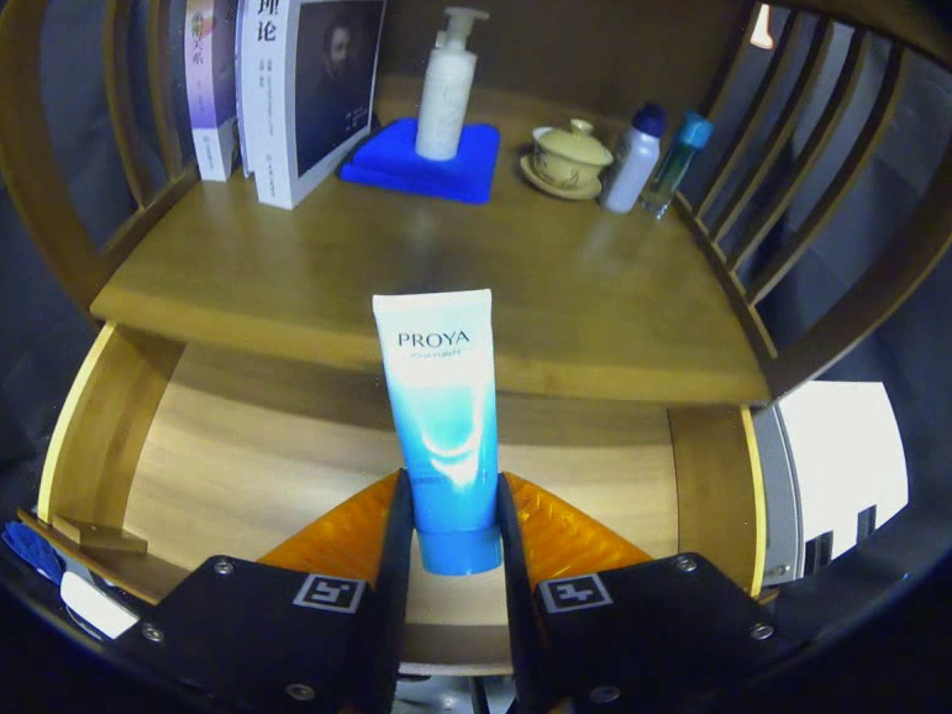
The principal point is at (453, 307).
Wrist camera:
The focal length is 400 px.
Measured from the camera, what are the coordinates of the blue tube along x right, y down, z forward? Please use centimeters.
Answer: (-0.4, 4.2, 11.9)
